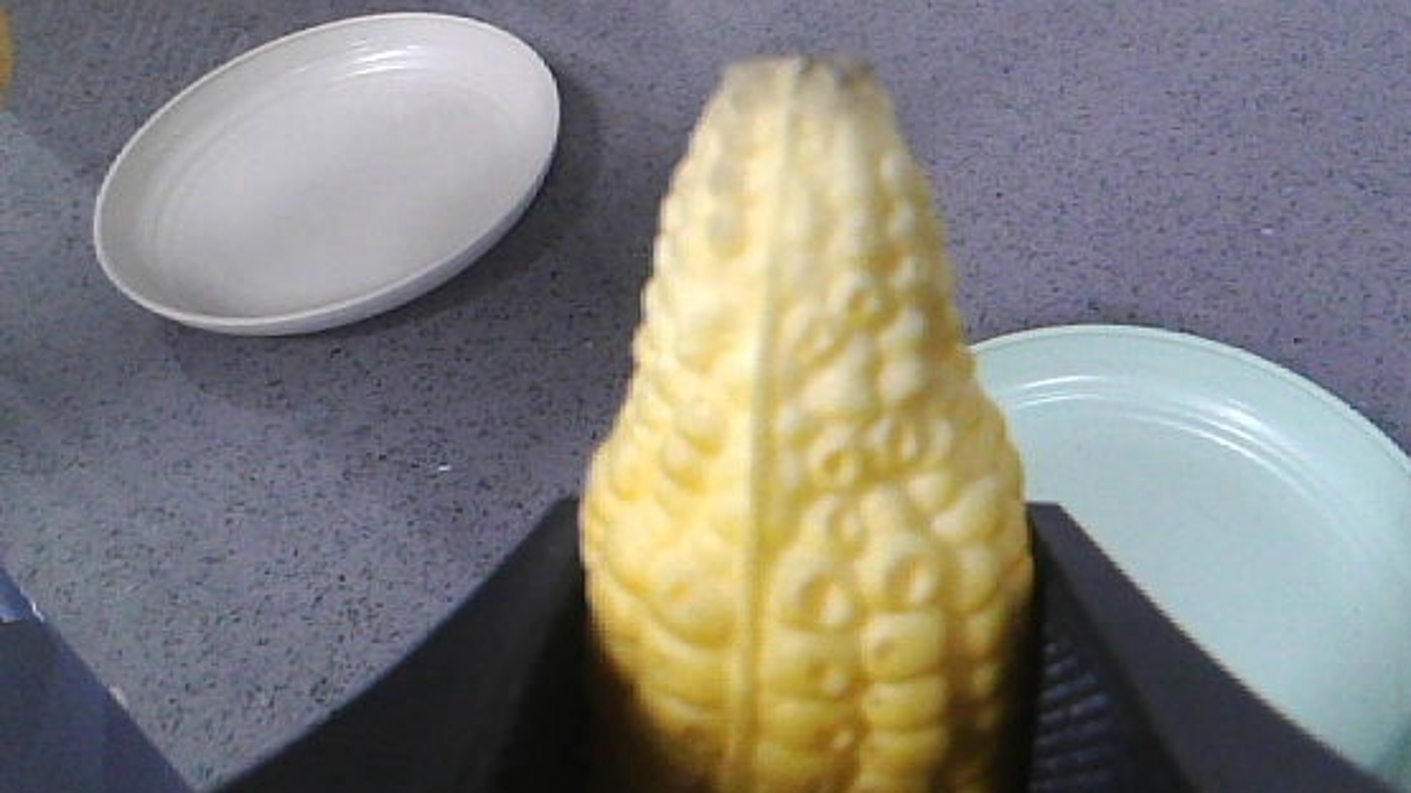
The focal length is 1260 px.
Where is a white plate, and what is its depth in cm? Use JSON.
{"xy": [331, 166], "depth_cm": 59.2}
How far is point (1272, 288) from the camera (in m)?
0.47
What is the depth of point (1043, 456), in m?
0.42
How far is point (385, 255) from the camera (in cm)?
54.7
